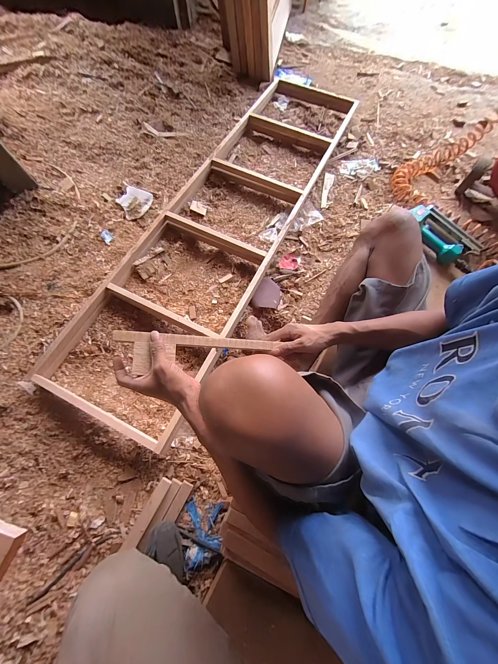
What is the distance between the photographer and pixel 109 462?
0.591m

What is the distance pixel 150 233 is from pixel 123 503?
2.342ft

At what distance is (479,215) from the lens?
864 mm

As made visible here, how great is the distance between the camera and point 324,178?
92.6 centimetres

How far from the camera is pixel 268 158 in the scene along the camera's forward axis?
0.950 meters

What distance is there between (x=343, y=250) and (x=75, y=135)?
42.05 inches

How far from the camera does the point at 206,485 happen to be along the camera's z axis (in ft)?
1.883

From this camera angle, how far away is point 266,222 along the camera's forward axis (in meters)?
0.841

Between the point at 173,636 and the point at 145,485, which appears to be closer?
the point at 173,636

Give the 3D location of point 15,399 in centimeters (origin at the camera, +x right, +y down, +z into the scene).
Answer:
(-58.4, 16.8, 60.8)

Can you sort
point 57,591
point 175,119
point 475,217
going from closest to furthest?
point 57,591
point 475,217
point 175,119

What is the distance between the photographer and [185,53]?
1.144m

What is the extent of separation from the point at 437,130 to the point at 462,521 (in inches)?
59.20

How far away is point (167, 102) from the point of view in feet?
3.325

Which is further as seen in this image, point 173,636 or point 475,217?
point 475,217

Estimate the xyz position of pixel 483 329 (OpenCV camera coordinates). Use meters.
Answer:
(0.247, -0.002, 0.256)

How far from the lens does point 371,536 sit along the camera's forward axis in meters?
0.219

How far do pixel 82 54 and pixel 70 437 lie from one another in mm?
1566

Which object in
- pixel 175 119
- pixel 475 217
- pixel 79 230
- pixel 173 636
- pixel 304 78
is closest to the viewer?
pixel 173 636

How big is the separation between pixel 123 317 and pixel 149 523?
1.660 ft

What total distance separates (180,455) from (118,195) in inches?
33.72

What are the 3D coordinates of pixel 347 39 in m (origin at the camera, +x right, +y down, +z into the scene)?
(0.536, -1.590, 1.321)

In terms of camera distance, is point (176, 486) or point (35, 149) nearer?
point (176, 486)
